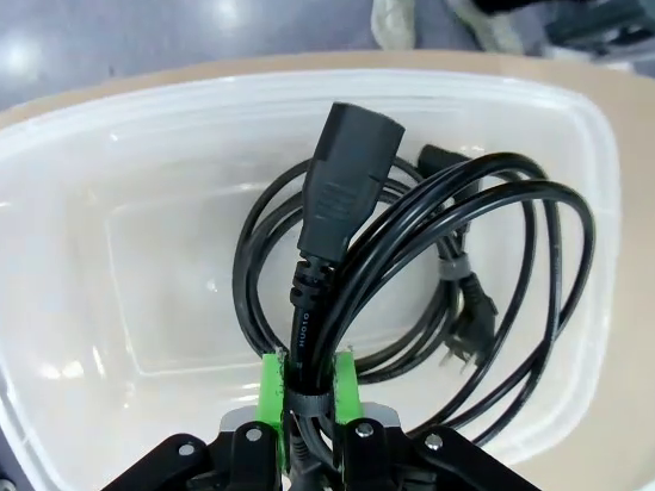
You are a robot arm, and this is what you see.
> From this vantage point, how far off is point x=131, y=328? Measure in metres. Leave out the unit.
0.266
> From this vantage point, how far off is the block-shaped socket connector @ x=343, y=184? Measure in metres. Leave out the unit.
0.116
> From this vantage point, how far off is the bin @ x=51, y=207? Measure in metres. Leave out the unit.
0.224
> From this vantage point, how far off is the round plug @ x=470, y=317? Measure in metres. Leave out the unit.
0.286
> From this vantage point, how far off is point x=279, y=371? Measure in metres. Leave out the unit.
0.132
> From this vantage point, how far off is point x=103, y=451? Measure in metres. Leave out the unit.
0.224
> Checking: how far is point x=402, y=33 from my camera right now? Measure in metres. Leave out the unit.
1.036
